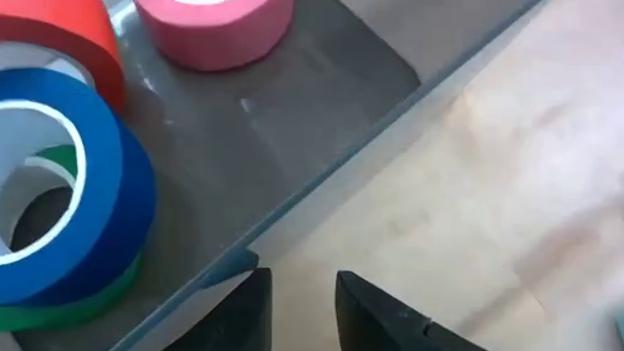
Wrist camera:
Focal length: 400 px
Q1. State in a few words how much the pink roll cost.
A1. Can't tell from the photo.

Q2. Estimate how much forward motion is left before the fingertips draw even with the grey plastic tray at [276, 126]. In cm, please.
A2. 7.7

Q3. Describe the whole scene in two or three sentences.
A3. Several rolls of coloured tape, in blue, green, red and pink, sit in a grey tray or bin. Beside it is a pale, light brown surface with a blurry, patchy look. Two dark gripper fingers reach in from the bottom edge.

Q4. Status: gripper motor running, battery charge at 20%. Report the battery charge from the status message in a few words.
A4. Battery charge is 20%.

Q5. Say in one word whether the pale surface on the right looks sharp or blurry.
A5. Blurry

